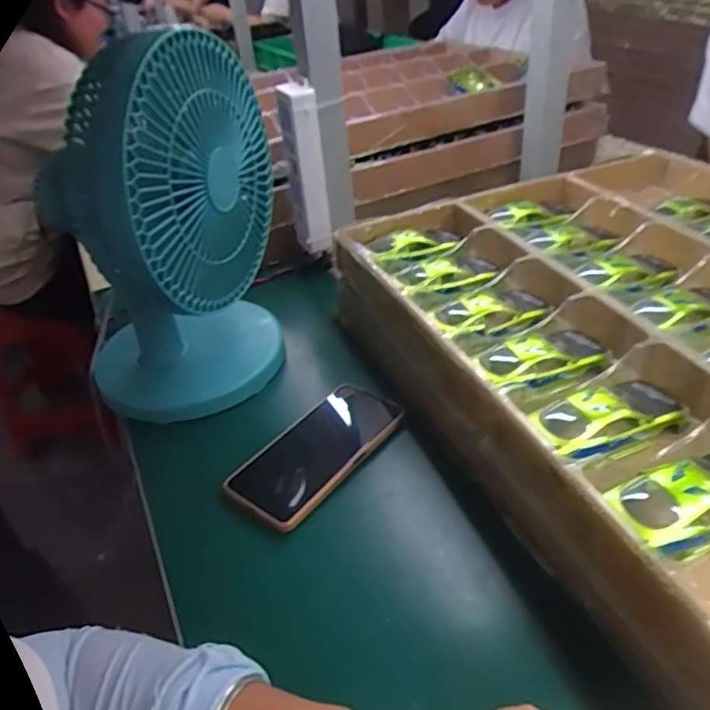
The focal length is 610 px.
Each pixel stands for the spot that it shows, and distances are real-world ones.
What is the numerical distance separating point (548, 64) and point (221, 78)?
49.2cm

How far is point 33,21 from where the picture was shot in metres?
1.190

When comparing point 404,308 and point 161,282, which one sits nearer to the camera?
point 161,282

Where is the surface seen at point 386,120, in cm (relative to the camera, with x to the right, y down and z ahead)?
(4.3, -32.3, 83.9)

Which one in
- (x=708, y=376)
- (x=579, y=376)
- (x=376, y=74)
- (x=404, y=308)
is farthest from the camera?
(x=376, y=74)

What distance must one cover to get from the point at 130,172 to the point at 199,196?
8.4 cm

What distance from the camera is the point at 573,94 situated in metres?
1.005

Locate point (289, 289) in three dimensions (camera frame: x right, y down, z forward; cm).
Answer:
(-8.5, -8.5, 79.1)

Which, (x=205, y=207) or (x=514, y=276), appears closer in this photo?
(x=205, y=207)

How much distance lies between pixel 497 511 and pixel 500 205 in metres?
0.404

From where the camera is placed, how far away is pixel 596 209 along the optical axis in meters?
0.681

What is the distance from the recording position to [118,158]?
428 millimetres

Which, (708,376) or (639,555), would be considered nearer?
(639,555)

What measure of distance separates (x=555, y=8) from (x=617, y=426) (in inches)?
23.78

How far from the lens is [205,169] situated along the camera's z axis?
50.4cm

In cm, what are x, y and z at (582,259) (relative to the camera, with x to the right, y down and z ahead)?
(23.2, -9.7, 62.1)

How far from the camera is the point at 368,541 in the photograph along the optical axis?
1.502 ft

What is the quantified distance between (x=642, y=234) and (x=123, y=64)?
1.649 ft

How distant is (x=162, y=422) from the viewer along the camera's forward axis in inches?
23.02

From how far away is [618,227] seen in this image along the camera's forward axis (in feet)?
2.214

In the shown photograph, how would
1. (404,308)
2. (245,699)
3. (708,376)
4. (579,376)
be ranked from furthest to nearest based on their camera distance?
(404,308)
(579,376)
(708,376)
(245,699)

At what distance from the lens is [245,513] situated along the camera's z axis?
0.488 m

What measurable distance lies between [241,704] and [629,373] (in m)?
0.356
